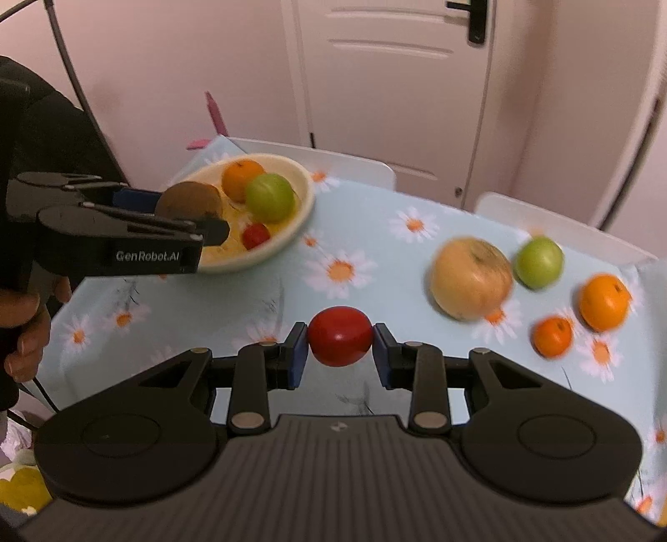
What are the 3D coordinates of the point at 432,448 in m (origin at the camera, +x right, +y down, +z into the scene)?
(0.018, 0.036, 0.048)

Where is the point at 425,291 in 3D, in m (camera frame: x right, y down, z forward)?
(0.082, 0.030, 0.282)

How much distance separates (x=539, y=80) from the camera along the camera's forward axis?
30.09 inches

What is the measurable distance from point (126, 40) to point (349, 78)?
863mm

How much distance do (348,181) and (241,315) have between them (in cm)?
21.6

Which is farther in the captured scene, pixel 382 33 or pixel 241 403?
pixel 382 33

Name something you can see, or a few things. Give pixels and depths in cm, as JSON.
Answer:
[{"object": "light blue daisy-print tablecloth", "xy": [367, 234], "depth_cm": 33.4}, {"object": "small red fruit", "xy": [255, 235], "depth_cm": 30.1}, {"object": "red tomato", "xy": [339, 336], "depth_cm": 12.7}, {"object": "green fruit", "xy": [538, 262], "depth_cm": 24.7}, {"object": "big yellow apple", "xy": [470, 277], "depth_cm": 21.8}, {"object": "white door", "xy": [396, 83], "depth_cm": 104.7}]

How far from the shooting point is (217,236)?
178 mm

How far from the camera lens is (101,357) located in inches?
9.72

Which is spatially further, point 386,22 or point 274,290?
point 386,22

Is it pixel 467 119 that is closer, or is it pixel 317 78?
pixel 467 119

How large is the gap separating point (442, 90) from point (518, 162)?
413 millimetres

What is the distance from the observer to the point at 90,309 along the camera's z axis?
28.6 cm

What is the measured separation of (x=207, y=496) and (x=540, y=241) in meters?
0.312

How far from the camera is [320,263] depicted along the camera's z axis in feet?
1.025

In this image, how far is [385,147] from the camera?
129.8 cm

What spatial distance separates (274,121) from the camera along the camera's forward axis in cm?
123.1

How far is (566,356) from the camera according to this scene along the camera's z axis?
219 millimetres
